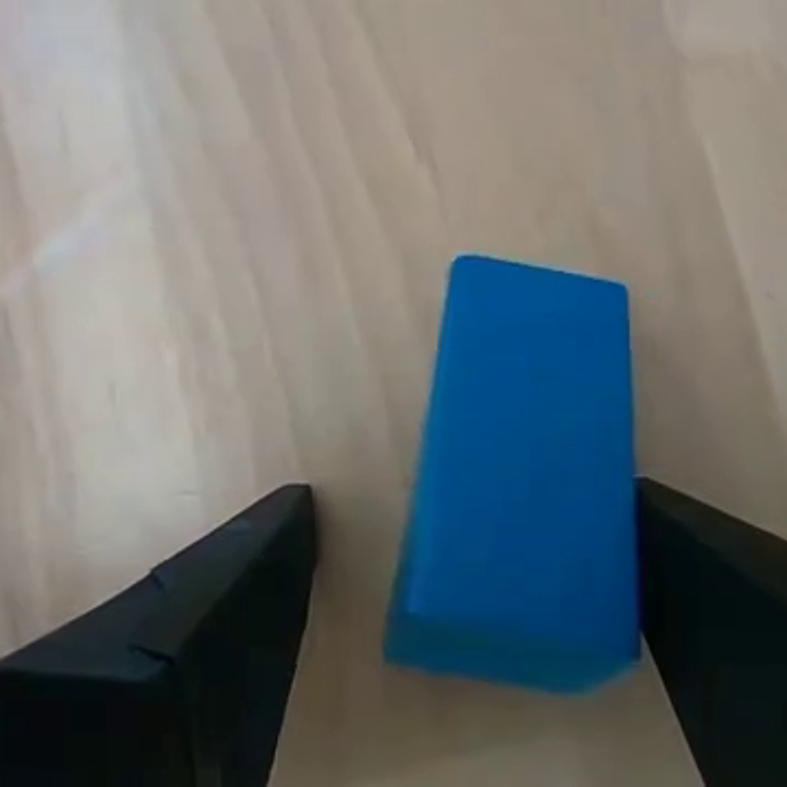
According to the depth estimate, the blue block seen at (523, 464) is 0.091m from the camera.
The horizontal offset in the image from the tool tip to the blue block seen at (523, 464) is 0.007m right.
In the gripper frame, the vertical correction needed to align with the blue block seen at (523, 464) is 0.017m up.
